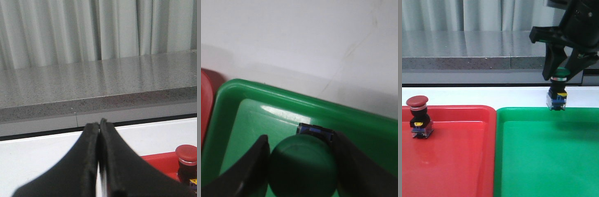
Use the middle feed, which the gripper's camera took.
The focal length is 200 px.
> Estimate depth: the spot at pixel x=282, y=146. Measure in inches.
About 4.3 inches from the camera.
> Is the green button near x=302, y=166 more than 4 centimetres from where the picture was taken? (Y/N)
Y.
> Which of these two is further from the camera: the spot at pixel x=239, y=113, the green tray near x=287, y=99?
The spot at pixel x=239, y=113 lies farther out.
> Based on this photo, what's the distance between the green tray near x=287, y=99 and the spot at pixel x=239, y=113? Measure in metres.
I'd say 0.073 metres.
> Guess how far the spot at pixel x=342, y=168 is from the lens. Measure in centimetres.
9.7 centimetres.
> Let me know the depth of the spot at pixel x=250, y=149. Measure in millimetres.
It's about 97 millimetres away.
